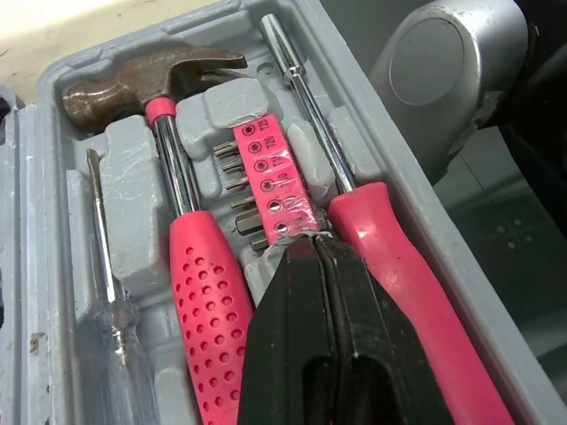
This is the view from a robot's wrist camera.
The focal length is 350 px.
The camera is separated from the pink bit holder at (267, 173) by 108 mm.
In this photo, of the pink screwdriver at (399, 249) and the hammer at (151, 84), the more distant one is the hammer.
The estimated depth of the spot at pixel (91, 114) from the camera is 132 mm.
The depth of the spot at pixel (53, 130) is 123 mm.
